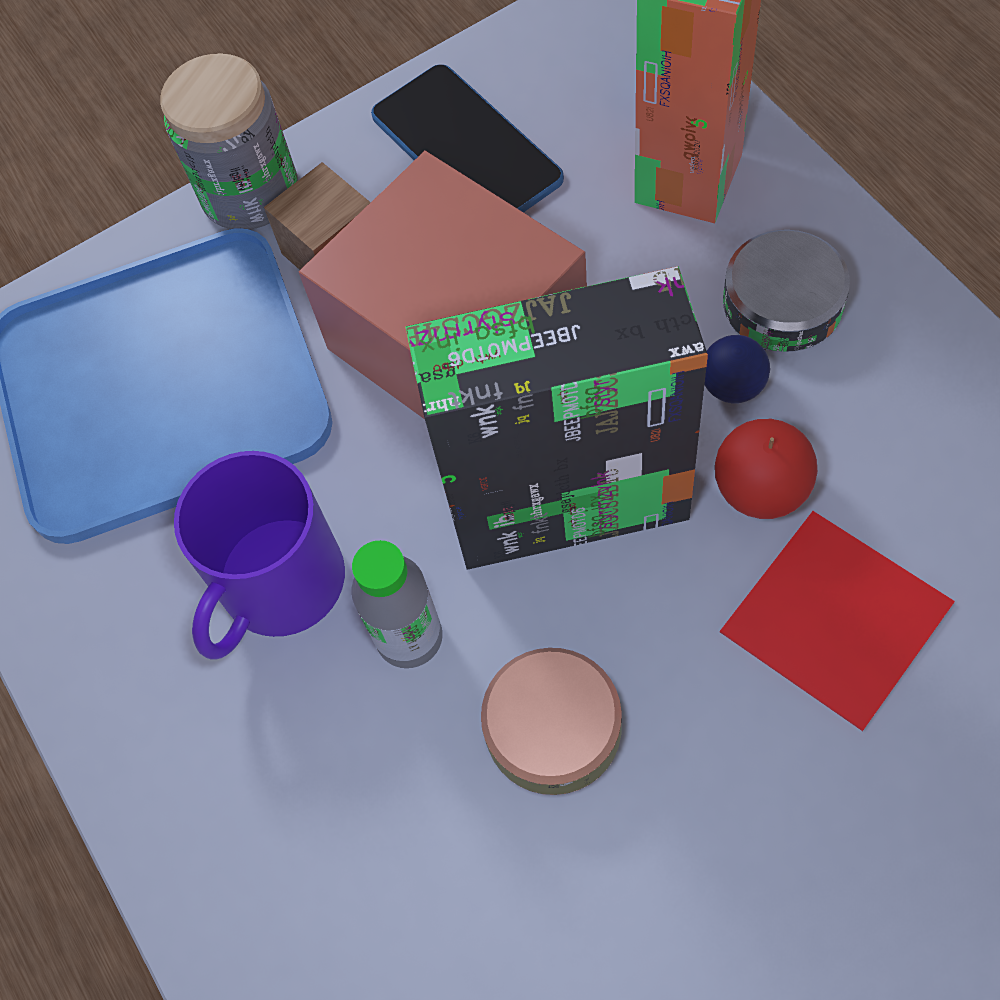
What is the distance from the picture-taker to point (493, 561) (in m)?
0.866

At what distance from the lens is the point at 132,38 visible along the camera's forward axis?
7.753 feet

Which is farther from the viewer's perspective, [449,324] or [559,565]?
[559,565]

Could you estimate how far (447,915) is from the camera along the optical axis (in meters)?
0.775

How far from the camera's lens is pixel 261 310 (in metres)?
0.971

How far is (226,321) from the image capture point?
969 mm

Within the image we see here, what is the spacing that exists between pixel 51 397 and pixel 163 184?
4.460ft

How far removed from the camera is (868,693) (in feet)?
2.652

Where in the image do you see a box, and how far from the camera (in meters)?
(564,414), 0.710 meters

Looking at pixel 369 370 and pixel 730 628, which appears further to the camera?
pixel 369 370

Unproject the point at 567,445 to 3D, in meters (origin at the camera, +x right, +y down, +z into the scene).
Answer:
(0.038, -0.031, 0.743)

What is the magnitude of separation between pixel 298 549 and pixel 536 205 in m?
0.365

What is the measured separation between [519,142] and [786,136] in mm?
205

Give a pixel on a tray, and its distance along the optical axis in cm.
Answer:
(153, 382), 95.1 cm

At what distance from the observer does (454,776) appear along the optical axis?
0.811m

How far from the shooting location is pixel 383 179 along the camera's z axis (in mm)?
1018

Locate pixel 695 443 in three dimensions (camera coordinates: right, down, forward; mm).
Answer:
(115, -33, 773)

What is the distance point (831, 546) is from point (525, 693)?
0.742ft

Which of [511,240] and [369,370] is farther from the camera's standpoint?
[369,370]
